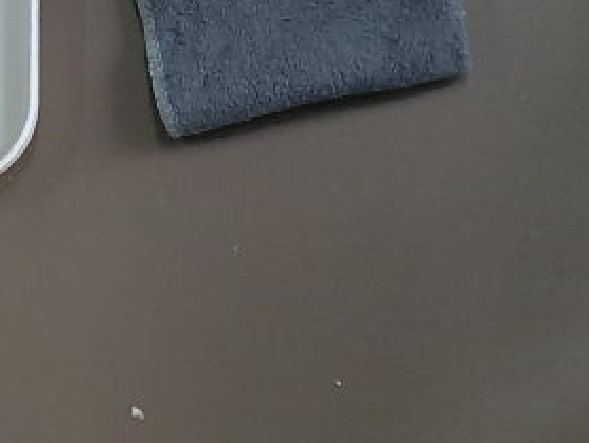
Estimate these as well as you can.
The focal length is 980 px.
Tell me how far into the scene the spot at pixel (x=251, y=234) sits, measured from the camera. 40.3cm.
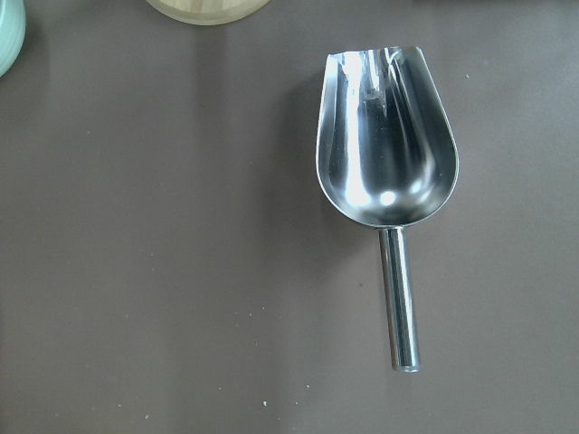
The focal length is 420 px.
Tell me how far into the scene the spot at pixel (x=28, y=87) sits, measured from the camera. 35.4cm.
